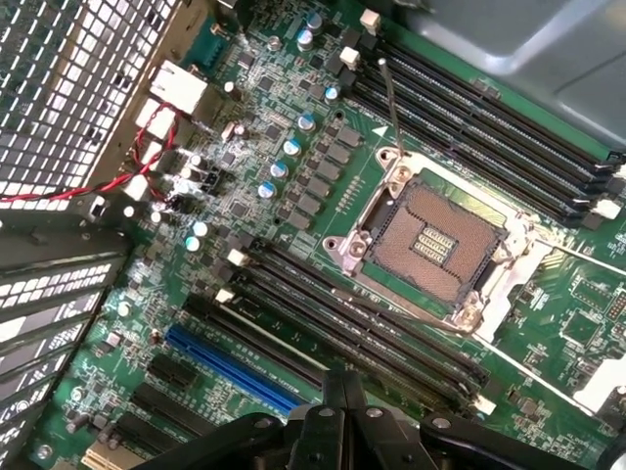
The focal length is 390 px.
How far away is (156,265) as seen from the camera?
219 mm

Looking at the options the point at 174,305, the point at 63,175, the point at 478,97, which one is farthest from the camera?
the point at 174,305

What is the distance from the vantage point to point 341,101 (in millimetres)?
208

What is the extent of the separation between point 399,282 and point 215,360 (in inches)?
4.28

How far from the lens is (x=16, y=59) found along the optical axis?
0.119 meters

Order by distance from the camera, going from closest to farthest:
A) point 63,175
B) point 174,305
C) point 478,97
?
point 63,175
point 478,97
point 174,305

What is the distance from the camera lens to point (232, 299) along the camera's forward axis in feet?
0.652

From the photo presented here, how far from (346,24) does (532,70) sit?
3.79 inches

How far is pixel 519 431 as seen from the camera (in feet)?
0.694

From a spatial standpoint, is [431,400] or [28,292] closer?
[28,292]

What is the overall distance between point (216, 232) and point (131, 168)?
0.180ft

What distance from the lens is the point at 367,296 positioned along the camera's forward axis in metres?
0.213

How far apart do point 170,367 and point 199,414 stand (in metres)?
0.034

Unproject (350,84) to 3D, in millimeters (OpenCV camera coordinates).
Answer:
(19, -76, 188)

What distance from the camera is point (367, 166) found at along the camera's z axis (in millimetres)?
209

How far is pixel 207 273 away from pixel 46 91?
11.5 centimetres

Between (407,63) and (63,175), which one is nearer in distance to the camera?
(63,175)

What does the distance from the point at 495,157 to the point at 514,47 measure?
0.169 feet

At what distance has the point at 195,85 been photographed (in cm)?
18.2

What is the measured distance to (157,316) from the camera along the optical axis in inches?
8.68

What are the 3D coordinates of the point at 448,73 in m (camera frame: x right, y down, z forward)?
(0.071, -0.086, 0.199)

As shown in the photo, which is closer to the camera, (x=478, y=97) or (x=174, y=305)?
(x=478, y=97)

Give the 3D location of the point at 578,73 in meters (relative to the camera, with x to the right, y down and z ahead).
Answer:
(0.117, -0.073, 0.167)
